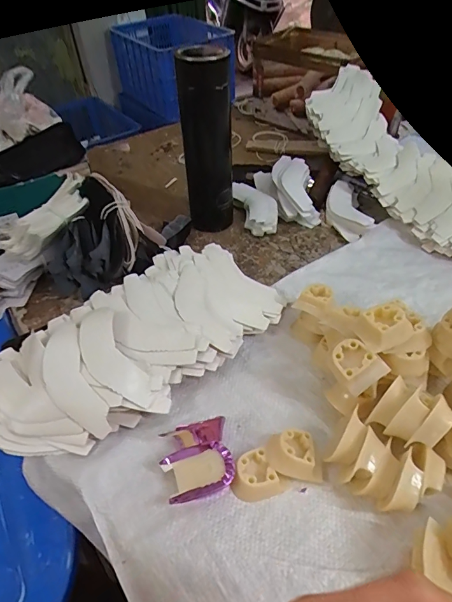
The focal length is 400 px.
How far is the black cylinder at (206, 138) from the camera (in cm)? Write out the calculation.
Edges: (202, 45), (206, 232)
Physical size: about 25.1 cm
Apparent size = sqrt((206 - 202)^2 + (232 - 45)^2) = 187 px
Distance from the camera = focal length * physical size / apparent size = 400 * 25.1 / 187 = 53.7 cm
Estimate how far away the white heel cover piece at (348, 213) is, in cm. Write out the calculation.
Edges: (330, 187), (363, 235)
Physical size: about 8.4 cm
Apparent size = sqrt((363 - 330)^2 + (235 - 187)^2) = 58 px
Distance from the camera = focal length * physical size / apparent size = 400 * 8.4 / 58 = 57.9 cm
